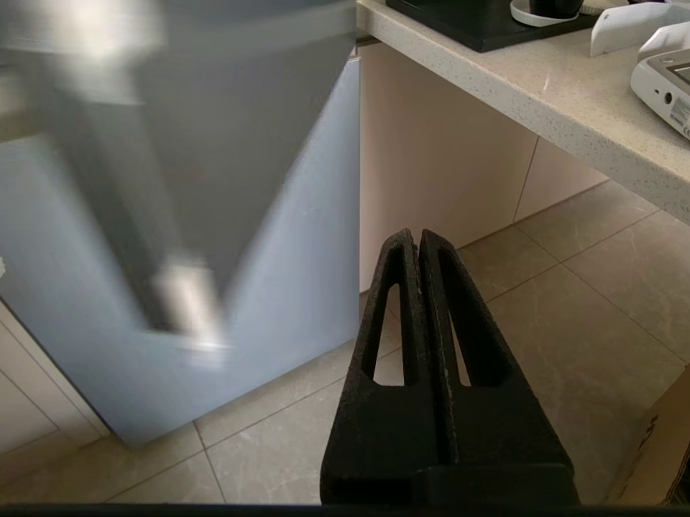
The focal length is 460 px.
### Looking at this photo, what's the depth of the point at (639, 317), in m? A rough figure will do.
Approximately 1.33 m.

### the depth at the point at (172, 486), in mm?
It's 1063 mm away.

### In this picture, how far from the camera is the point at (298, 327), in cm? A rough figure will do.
About 111 cm.

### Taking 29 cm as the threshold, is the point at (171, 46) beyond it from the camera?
Yes.

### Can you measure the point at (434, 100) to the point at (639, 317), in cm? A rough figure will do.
~91 cm

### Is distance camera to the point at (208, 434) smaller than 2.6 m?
Yes.

